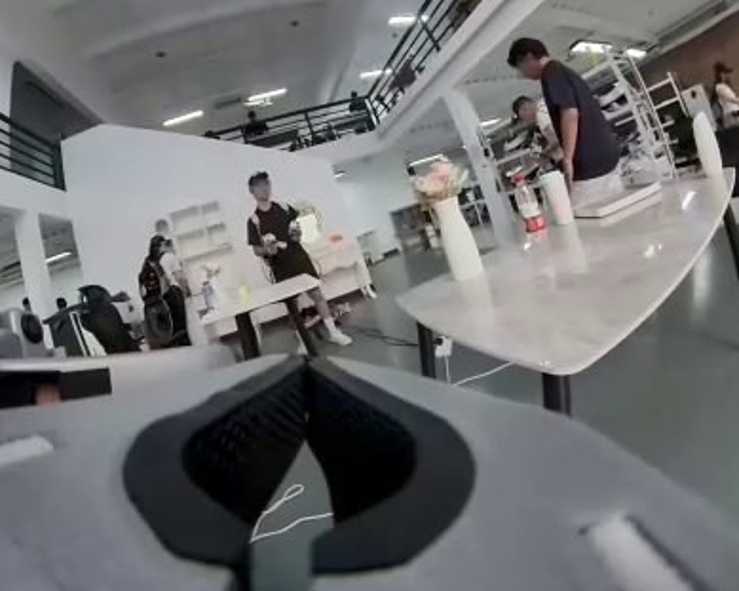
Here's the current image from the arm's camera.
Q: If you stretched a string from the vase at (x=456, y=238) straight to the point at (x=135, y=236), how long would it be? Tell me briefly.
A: Best guess: 4.13 m.
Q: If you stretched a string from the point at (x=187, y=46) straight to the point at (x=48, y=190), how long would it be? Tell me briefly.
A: Best guess: 4.72 m.
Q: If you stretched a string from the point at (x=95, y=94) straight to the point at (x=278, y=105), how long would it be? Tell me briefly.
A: Best guess: 5.73 m.
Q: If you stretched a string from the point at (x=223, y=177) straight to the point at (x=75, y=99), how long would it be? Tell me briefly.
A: Best guess: 4.08 m.
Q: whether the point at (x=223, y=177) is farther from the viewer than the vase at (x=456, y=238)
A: yes
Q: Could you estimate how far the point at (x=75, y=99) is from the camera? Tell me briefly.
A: Roughly 2.80 m from the viewpoint.
